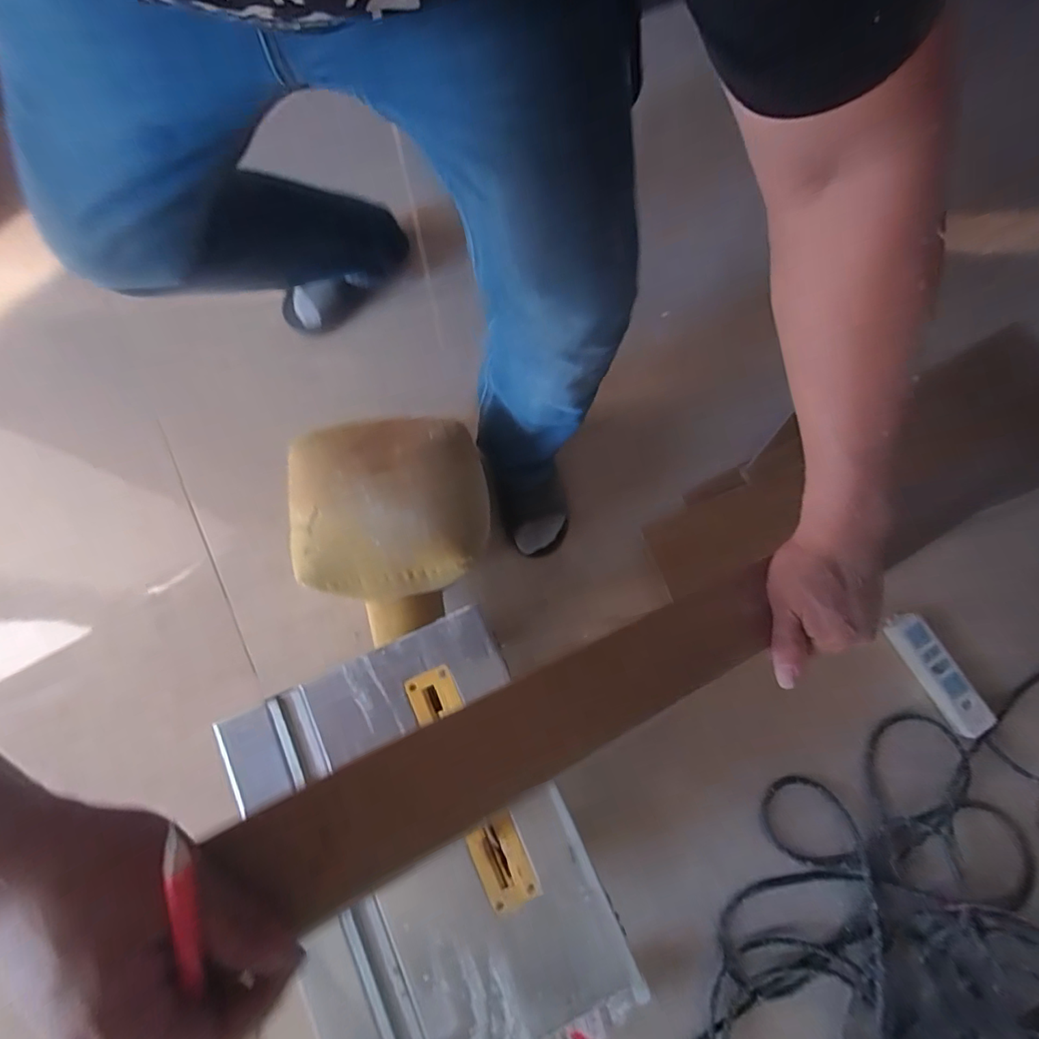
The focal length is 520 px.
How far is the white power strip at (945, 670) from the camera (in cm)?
84.2
